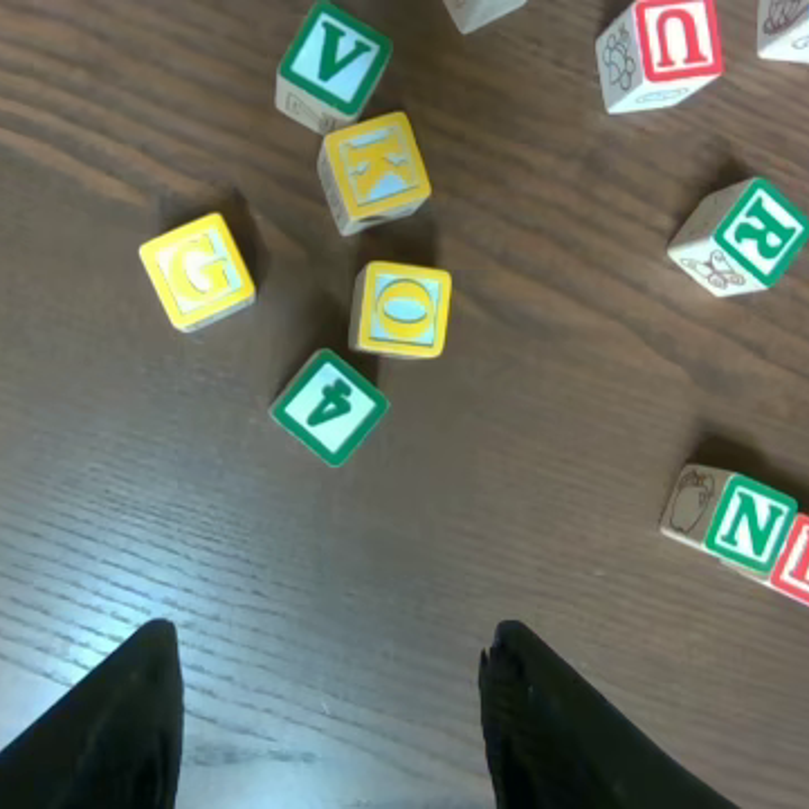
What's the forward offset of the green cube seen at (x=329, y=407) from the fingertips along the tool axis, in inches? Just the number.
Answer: 5.9
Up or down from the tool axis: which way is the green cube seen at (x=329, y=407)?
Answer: down
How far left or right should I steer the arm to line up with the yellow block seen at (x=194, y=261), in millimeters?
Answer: left: 43
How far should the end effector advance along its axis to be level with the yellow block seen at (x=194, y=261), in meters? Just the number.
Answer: 0.166
